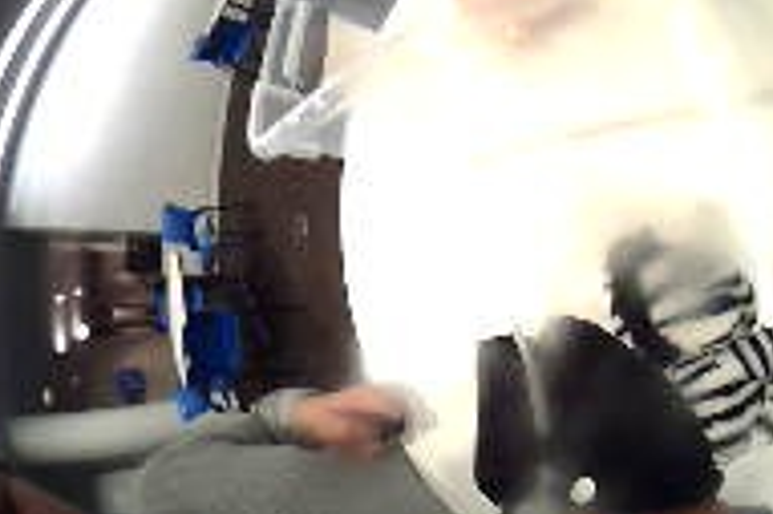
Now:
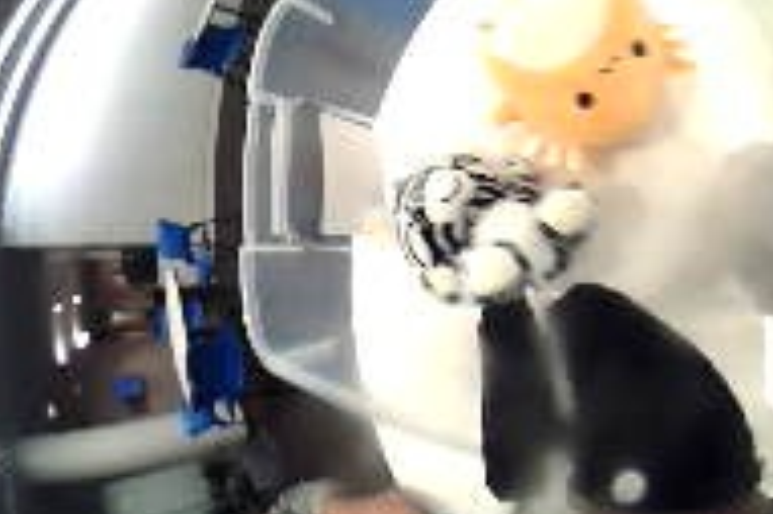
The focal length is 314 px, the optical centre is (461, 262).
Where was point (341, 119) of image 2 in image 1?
[346, 24]
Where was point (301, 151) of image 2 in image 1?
[311, 31]
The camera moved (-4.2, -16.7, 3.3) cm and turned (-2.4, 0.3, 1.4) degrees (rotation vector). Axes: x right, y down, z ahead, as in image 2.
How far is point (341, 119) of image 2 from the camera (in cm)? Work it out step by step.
In image 1: (346, 24)
Lens distortion: too large to triangulate
Depth by eye ≈ 24.2 cm
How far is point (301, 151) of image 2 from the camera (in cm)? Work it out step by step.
In image 1: (311, 31)
Lens distortion: too large to triangulate
Depth by eye ≈ 22.0 cm
